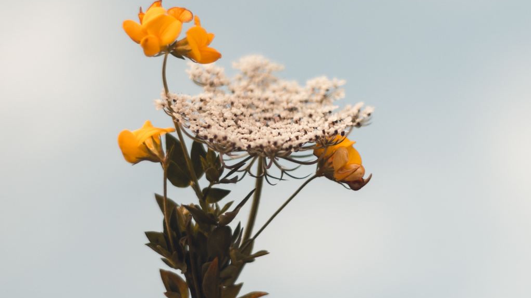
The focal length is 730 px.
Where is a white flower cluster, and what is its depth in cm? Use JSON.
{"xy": [261, 109], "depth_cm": 18.0}
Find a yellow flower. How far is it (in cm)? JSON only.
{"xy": [157, 27], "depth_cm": 16.9}
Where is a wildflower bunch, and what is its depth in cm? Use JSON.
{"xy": [229, 155], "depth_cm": 16.2}
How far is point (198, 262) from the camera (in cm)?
17.0
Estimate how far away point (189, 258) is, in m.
0.17
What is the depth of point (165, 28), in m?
0.17
